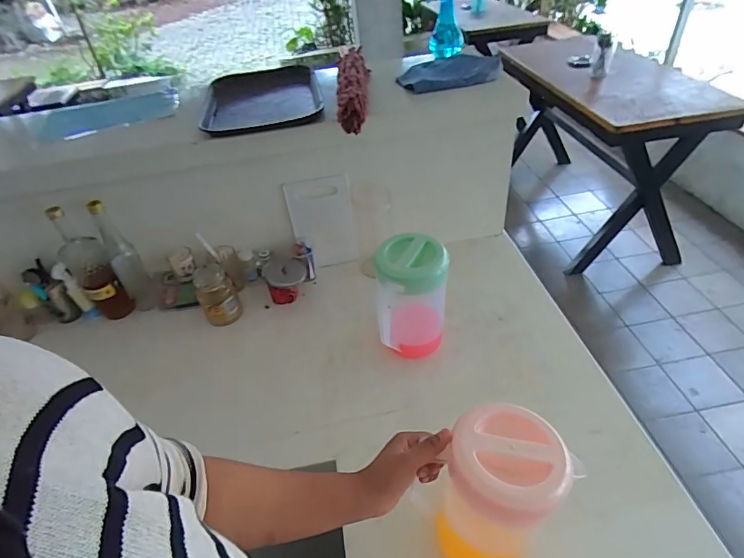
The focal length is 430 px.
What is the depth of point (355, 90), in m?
0.86
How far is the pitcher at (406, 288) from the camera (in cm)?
80.3
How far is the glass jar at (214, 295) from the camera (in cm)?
95.4
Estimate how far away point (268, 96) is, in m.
0.94
